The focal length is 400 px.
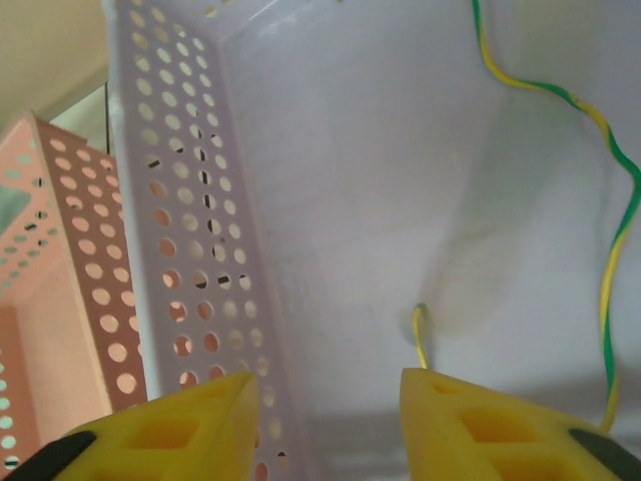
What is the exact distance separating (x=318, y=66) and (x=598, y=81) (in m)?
0.139

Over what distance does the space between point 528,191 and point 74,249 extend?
0.211m

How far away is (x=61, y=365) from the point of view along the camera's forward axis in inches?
12.13

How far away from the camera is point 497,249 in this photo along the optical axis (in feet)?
0.563

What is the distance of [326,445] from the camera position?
19.6 centimetres

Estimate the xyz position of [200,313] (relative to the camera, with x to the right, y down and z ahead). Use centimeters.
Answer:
(-5.5, 3.1, 18.1)

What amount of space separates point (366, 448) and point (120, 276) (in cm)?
15.1

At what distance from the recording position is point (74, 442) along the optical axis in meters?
0.062

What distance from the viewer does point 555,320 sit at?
157 millimetres

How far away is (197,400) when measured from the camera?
75 mm

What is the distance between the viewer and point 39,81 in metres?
0.375

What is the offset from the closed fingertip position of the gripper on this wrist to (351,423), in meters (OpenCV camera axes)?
(0.013, 0.053, 0.099)

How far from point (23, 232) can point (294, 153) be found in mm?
222

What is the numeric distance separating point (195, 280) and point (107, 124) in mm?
220

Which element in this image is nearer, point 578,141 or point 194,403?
point 194,403

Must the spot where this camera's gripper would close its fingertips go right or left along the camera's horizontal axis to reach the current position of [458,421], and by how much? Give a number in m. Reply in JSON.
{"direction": "right", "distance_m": 0.021}

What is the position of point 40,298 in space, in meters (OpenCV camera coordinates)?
(-0.239, 0.046, 0.335)

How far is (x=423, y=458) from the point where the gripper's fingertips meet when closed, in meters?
0.026

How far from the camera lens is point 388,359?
0.188m

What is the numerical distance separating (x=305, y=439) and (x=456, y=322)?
0.097m

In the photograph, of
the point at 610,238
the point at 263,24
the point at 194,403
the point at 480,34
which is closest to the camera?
the point at 194,403

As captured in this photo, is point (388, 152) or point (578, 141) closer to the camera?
point (578, 141)

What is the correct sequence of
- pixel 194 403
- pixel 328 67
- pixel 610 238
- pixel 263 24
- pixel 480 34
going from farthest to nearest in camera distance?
1. pixel 263 24
2. pixel 328 67
3. pixel 480 34
4. pixel 610 238
5. pixel 194 403

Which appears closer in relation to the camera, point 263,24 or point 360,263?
point 360,263

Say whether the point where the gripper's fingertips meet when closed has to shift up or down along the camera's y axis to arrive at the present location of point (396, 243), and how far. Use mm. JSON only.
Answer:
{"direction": "up", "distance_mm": 35}

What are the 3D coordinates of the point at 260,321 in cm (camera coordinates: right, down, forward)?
(-3.1, 4.0, 20.9)

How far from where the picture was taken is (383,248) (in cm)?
19.7
